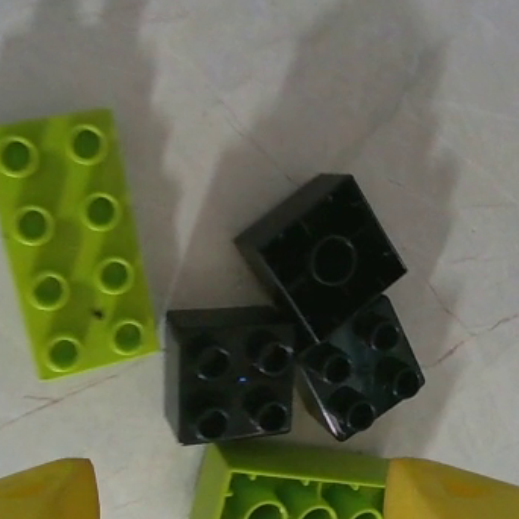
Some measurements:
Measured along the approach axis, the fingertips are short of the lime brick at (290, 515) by 0.052m.
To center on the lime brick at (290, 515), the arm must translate right.
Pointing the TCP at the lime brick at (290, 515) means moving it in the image down.
